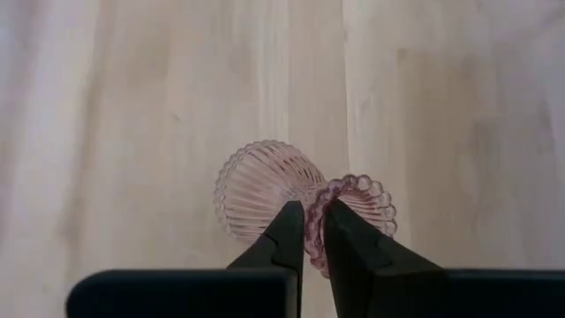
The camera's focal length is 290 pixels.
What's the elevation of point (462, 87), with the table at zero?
about 0.0 cm
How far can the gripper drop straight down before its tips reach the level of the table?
about 10.3 cm
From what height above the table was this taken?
about 21.2 cm
